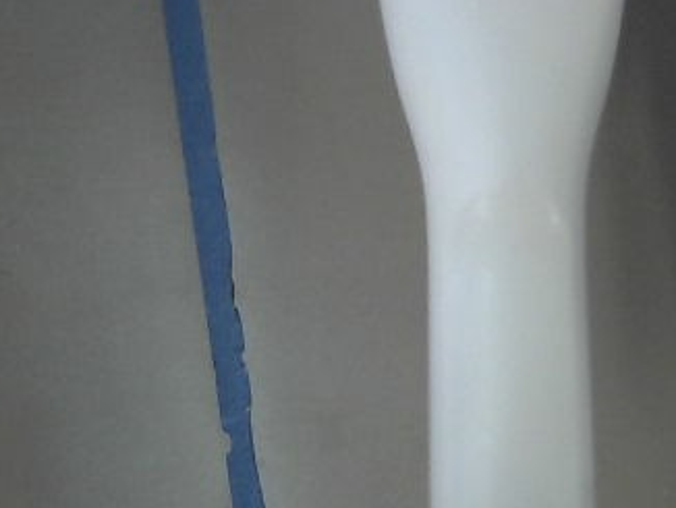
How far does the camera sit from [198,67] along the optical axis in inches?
10.77

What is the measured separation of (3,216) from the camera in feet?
0.939

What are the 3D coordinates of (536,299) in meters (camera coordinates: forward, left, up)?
(0.129, -0.027, -0.006)

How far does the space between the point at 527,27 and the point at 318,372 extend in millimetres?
165

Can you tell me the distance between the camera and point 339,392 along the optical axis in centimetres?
28.2

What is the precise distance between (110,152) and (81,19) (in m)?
0.036

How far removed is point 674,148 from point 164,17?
144mm

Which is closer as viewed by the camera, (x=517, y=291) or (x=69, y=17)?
(x=517, y=291)

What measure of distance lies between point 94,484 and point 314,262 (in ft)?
0.316

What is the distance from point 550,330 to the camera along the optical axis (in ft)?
0.422

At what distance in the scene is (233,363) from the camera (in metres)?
0.284

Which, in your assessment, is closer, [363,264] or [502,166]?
[502,166]

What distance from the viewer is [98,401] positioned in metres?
0.291

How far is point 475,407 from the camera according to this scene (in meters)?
0.128

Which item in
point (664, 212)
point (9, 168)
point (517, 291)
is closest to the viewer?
point (517, 291)

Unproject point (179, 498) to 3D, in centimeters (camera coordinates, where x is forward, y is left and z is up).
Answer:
(29.2, 4.8, -7.4)

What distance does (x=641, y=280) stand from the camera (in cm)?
26.7

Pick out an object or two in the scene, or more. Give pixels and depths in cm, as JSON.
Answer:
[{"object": "white brush handle", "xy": [509, 368], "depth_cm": 12.7}]
